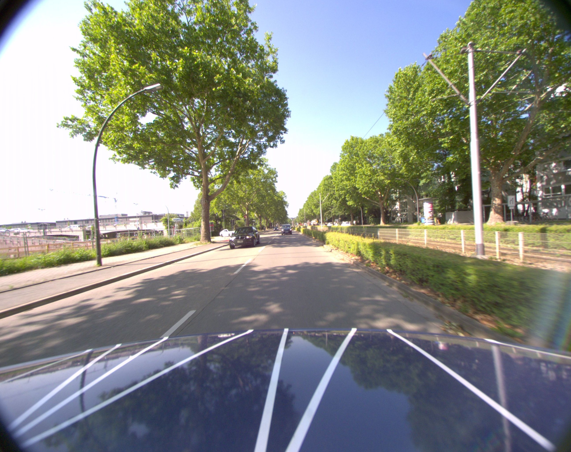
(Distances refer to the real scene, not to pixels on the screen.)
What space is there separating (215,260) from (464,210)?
129ft

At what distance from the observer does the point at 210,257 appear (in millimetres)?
12518

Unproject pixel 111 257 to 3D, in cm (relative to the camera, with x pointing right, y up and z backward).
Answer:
(-1163, -196, -1330)

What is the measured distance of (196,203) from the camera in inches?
2096

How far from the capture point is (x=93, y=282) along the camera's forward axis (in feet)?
23.4

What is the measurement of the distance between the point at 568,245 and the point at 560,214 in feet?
95.2

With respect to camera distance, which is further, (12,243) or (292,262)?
(12,243)

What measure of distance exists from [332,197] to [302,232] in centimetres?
2878

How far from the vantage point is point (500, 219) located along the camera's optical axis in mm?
20978

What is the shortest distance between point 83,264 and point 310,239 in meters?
17.4

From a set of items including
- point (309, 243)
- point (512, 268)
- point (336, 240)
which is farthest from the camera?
point (309, 243)

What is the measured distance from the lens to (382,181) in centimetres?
4367

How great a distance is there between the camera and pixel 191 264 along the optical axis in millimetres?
10298

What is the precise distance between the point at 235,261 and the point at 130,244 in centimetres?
1013

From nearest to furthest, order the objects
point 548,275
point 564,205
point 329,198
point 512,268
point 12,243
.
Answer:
point 548,275 → point 512,268 → point 564,205 → point 12,243 → point 329,198

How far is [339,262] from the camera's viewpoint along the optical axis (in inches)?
357

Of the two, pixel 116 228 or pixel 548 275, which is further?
pixel 116 228

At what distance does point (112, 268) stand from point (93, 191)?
3.63 metres

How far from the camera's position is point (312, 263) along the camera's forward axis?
910 cm

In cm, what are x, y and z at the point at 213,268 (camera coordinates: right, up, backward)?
(-320, -176, -882)

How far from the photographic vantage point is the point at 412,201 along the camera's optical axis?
51.2 meters

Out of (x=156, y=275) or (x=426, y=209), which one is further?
(x=426, y=209)

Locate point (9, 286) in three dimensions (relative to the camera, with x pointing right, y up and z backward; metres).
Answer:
(-9.42, -1.98, -6.81)
